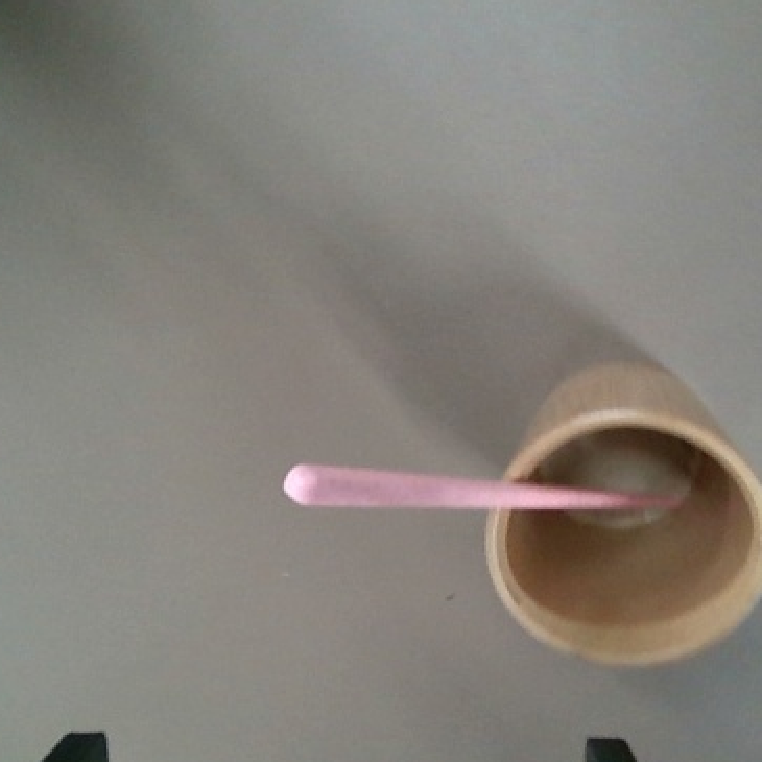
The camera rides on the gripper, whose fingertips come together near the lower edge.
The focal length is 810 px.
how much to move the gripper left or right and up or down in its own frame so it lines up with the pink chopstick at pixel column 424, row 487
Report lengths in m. 0.015 m to the right, then 0.049 m up
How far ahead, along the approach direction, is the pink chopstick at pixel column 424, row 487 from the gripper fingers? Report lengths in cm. 3.9 cm
